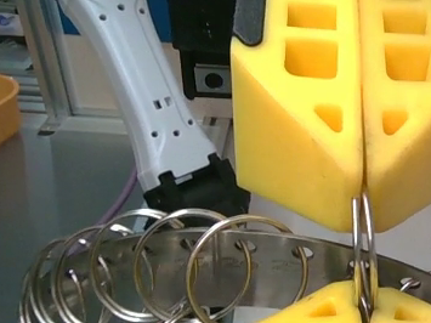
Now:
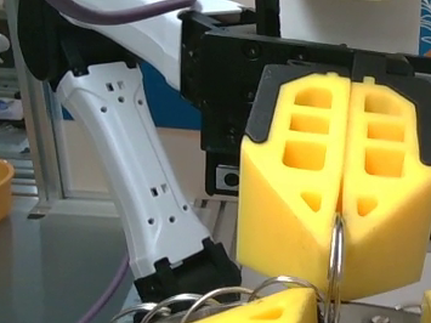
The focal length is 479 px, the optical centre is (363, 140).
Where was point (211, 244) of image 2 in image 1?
[218, 160]
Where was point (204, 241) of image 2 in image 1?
[210, 156]
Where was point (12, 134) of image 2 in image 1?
[16, 50]
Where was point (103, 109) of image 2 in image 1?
[103, 17]
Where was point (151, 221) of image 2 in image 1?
[154, 134]
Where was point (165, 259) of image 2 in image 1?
[169, 172]
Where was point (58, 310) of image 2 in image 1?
[74, 222]
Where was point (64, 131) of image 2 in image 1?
[66, 44]
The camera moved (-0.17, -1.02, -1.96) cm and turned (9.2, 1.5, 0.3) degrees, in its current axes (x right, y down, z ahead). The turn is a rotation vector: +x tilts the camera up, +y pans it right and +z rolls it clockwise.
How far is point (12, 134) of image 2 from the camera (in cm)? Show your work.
Same point in image 1: (16, 50)
Lens distortion: too large to triangulate
Estimated depth ≈ 86.0 cm
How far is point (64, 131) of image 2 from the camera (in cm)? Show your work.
Same point in image 1: (66, 44)
Lens distortion: small
With the camera's turn undone = (66, 44) rotated by (-9.2, -1.5, -0.3) degrees = (54, 123)
Disparity in x = 54 - 64 = -10 px
Pixels from centre = 54 - 363 = -309 px
Depth = (focal length × move right - pixels from centre × move ahead) / disparity = (479 × (-0.17) - (-309) × (-1.96)) / (-10) = (-81.43 - 605.64) / (-10) = -687.07 / (-10) = 68.7 cm
